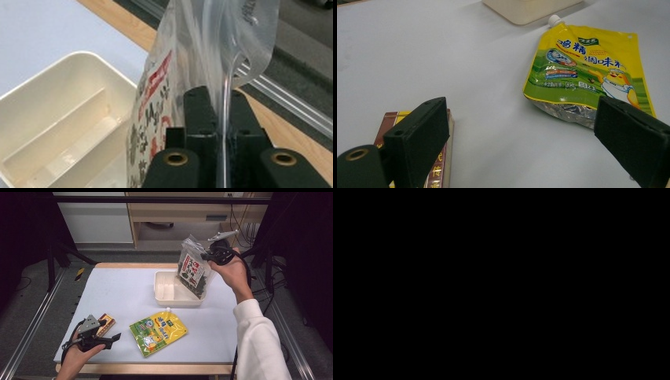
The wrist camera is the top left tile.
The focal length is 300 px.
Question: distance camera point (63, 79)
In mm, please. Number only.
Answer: 332

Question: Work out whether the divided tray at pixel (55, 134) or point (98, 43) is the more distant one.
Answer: point (98, 43)

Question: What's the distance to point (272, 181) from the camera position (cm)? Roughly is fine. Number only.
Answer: 6

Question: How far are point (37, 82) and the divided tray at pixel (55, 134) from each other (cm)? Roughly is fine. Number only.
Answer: 6

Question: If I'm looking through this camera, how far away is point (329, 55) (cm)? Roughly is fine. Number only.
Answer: 142

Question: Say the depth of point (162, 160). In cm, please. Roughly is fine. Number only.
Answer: 7

